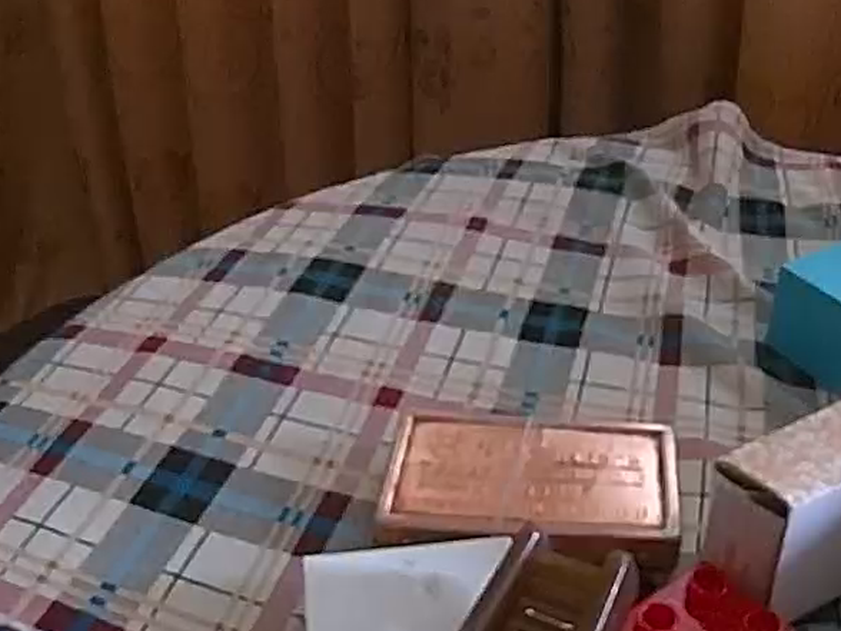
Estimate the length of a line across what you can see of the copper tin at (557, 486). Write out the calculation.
Physical size ≈ 7.2 cm
Edges: (388, 467), (678, 500)
Apparent size = √((678 - 388)² + (500 - 467)²) = 292 px
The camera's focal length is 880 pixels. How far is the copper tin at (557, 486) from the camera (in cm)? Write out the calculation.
Distance from the camera = focal length · physical size / apparent size = 880 · 7.2 / 292 = 21.7 cm
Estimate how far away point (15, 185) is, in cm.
114.3
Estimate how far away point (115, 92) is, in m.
1.06
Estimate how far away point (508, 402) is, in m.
0.26
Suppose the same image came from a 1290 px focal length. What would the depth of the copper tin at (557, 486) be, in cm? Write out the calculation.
Distance from the camera = focal length · physical size / apparent size = 1290 · 7.2 / 292 = 31.8 cm
